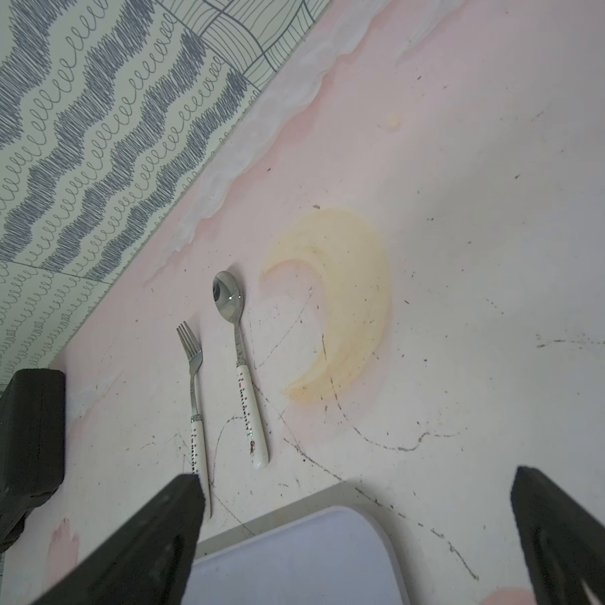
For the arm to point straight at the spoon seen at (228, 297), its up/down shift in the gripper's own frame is 0.060 m down.
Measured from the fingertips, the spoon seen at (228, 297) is 0.270 m away.
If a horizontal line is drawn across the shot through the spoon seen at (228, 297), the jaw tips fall below it.
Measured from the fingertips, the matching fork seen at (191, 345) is 0.330 m away.
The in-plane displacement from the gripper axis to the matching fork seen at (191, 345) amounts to 0.180 m to the left and 0.124 m down.
